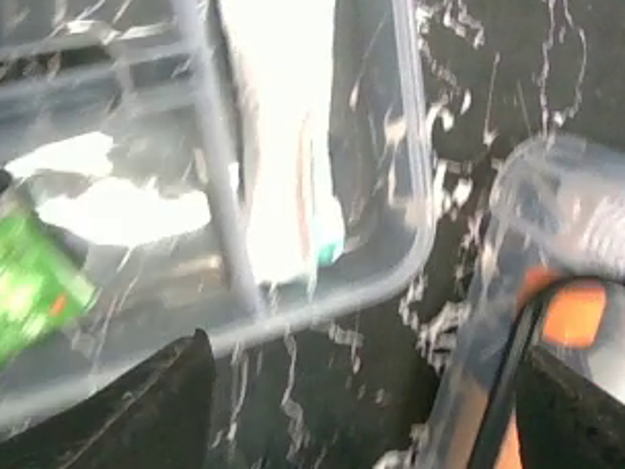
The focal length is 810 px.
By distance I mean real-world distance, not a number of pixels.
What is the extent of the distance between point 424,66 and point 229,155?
66mm

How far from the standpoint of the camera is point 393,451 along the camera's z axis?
0.983ft

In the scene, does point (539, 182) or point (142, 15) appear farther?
point (539, 182)

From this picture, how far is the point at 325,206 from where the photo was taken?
25.1 cm

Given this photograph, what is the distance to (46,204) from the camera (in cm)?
22.2

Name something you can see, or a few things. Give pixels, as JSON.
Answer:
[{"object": "clear divided tray", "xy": [399, 46]}]

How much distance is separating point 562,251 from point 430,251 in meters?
0.044

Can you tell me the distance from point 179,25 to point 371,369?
13.3cm

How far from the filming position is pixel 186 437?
0.427 feet

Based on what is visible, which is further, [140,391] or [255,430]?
[255,430]

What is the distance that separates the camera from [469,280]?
0.283 metres

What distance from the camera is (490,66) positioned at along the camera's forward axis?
255 millimetres

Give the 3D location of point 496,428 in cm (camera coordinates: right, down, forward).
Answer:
(5.0, 5.3, 21.6)

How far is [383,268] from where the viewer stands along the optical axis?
0.879 feet

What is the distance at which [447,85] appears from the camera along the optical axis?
25.2 centimetres

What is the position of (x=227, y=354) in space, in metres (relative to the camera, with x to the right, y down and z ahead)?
(-0.027, 0.038, 0.259)

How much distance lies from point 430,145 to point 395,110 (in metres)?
0.018

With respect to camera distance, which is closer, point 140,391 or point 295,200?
point 140,391
